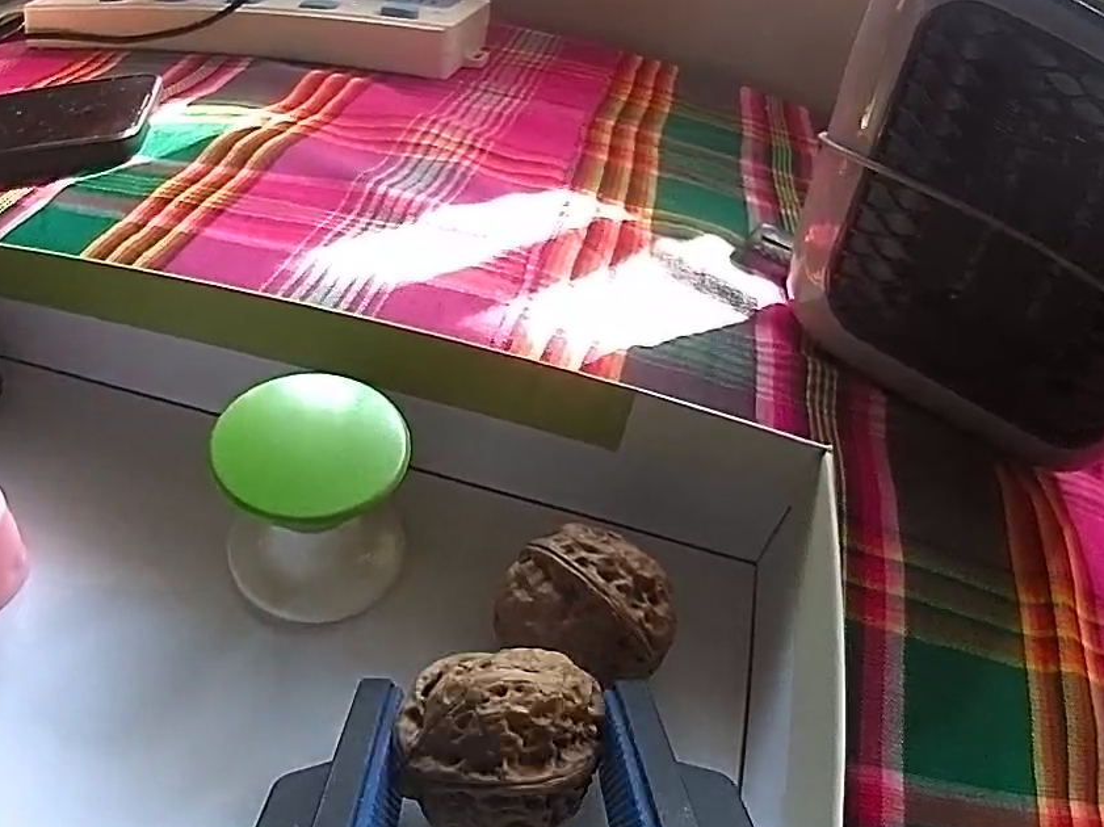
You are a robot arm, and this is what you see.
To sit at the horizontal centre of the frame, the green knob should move right.
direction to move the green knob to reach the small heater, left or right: right
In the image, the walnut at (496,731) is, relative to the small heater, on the left.
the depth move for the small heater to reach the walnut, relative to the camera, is closer
